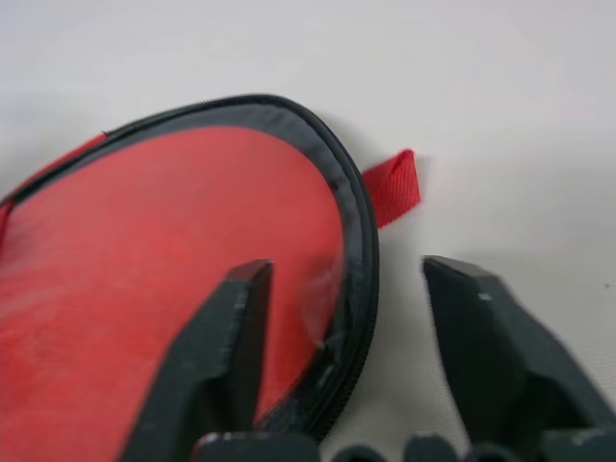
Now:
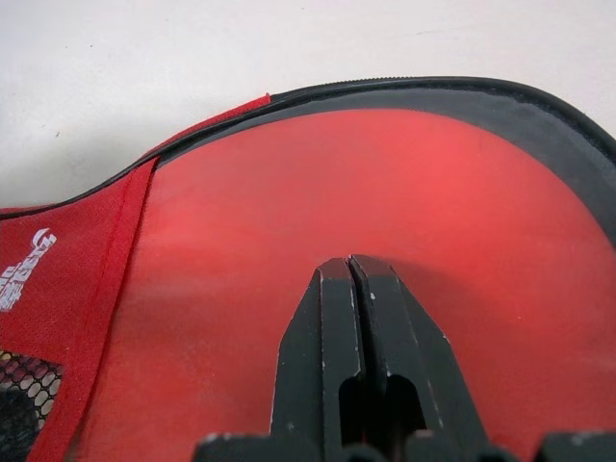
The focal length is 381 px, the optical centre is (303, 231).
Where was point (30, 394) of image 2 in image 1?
out of view
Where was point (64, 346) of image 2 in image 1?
out of view
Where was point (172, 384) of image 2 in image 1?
[63, 356]
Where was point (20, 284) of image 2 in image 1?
out of view
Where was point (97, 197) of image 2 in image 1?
out of view
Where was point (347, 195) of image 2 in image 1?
[186, 190]
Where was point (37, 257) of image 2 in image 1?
out of view
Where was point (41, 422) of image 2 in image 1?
out of view
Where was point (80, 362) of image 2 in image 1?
out of view
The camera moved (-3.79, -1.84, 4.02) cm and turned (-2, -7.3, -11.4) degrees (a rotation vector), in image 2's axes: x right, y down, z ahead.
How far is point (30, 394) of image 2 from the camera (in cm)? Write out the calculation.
Same point in image 1: out of view, so can't triangulate
Depth ≈ 10.9 cm
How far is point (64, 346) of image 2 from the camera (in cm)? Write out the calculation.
Same point in image 1: out of view, so can't triangulate
Depth ≈ 11.4 cm
